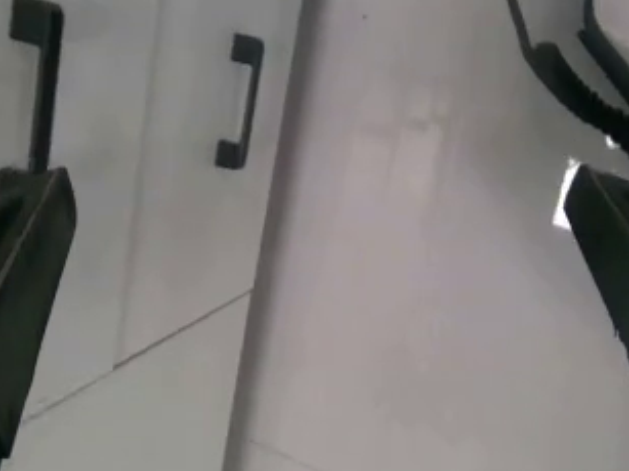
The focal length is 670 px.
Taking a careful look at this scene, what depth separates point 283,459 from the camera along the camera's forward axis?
2.581ft

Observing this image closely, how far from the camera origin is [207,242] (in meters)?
0.526

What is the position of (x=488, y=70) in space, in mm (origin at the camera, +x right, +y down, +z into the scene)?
(160, -154, 636)

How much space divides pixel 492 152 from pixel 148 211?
35.1 centimetres

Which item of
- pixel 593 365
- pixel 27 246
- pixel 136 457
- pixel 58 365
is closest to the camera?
pixel 27 246

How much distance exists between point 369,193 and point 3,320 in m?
0.615

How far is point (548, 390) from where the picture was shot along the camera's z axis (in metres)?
0.664

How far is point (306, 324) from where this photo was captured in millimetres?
744

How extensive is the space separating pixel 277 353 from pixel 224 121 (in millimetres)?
341

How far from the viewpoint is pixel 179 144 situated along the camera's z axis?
45.5 centimetres

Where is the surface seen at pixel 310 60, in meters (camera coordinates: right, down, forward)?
(-0.007, -0.183, 0.699)

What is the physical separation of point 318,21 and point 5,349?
2.113 ft

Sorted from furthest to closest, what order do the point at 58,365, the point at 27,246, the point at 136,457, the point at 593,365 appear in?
the point at 593,365, the point at 136,457, the point at 58,365, the point at 27,246

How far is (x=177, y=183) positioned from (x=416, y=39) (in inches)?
12.32

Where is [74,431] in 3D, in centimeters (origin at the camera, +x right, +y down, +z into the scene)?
(-15.8, 12.8, 43.1)

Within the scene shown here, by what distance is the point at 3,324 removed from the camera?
9.1 cm

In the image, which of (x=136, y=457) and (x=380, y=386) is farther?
(x=380, y=386)

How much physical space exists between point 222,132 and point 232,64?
50 millimetres

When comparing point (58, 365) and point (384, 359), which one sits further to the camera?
point (384, 359)

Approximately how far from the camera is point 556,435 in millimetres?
667

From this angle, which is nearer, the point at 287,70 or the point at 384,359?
the point at 287,70

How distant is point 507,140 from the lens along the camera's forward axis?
64.0 centimetres

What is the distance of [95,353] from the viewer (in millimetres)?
429
